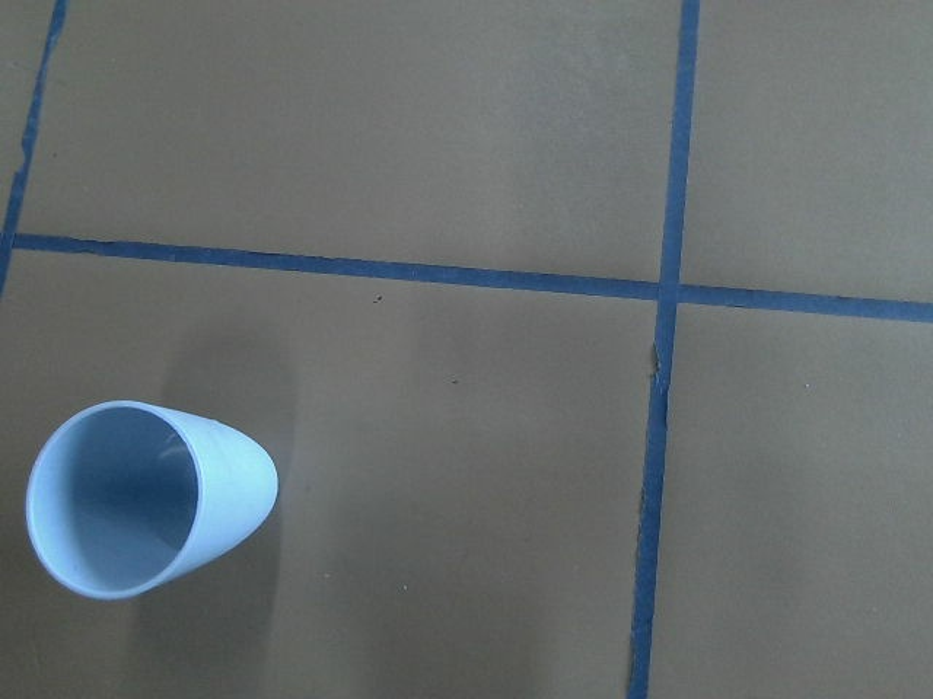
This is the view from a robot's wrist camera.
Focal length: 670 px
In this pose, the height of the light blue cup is 10 cm.
